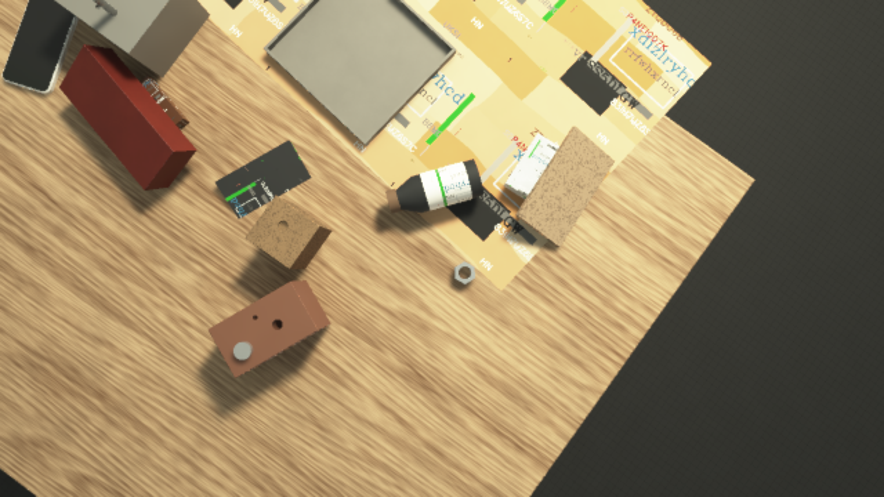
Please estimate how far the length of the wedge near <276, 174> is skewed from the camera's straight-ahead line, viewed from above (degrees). 57 deg
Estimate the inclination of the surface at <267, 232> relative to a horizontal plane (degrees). 0 deg
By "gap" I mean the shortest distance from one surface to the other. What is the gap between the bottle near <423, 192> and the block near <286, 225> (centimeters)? 8 centimetres
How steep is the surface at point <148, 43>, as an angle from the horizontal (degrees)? 90 deg
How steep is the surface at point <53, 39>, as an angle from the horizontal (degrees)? 0 deg
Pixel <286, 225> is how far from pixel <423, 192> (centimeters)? 17 centimetres
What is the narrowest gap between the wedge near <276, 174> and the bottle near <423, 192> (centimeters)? 11 centimetres
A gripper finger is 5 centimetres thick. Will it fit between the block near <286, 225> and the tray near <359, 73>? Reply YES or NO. YES
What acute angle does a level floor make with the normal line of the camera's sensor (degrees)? 88 deg
